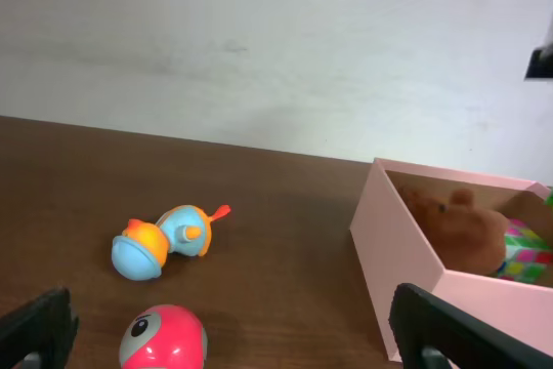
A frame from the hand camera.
To shift the view from the blue-and-orange toy near (x=179, y=235) toward the brown plush near (x=464, y=229), should the camera pan right or left? -> right
Is the list [the blue-and-orange toy near (x=179, y=235), the brown plush near (x=464, y=229)] already sorted by image x from smallest to largest, with x growing rightward? -> yes
